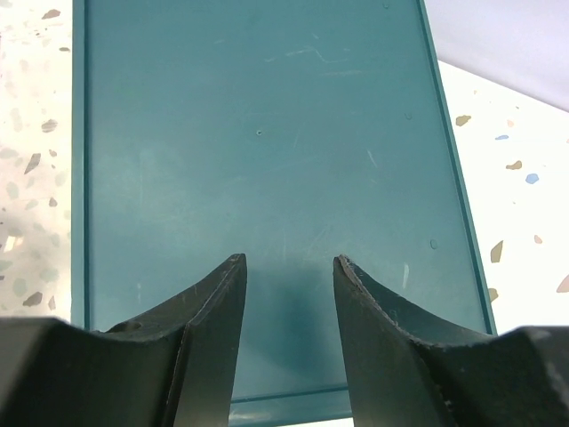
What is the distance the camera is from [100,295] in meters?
0.195

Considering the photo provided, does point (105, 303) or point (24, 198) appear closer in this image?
point (105, 303)

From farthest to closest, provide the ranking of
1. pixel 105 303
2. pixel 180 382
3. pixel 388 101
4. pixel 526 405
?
pixel 388 101 > pixel 105 303 > pixel 180 382 > pixel 526 405

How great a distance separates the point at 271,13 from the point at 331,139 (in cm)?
9.5

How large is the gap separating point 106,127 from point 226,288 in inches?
6.45

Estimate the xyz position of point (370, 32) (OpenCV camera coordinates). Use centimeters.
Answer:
(5.0, -12.0, 22.2)

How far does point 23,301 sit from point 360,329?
39.2cm

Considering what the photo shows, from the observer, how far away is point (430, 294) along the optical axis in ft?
0.631

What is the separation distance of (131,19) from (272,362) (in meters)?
0.231

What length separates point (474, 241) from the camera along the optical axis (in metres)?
0.195

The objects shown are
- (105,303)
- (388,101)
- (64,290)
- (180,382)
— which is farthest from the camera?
(64,290)

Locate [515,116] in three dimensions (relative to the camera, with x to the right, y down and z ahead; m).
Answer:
(0.248, -0.113, 0.383)

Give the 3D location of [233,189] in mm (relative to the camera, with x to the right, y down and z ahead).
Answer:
(-34, -18, 205)

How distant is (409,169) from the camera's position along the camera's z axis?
206mm

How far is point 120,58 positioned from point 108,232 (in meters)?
0.112

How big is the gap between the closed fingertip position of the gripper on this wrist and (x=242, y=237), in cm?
5.8

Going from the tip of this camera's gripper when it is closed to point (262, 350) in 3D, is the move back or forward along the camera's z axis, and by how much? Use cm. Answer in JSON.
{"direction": "forward", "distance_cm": 3.8}

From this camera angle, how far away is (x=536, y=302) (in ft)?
1.134

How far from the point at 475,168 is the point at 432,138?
198mm

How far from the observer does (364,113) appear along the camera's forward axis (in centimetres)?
21.3

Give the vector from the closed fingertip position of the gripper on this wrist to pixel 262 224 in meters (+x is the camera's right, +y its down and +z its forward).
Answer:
(-0.015, -0.015, 0.052)

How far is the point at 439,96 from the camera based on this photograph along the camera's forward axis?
21.2 cm

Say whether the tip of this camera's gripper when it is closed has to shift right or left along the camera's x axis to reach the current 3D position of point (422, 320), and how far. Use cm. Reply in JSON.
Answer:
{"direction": "right", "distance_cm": 3.1}

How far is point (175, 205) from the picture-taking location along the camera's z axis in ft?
0.669

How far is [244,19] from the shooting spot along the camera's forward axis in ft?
0.739

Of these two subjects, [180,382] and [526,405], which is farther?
[180,382]
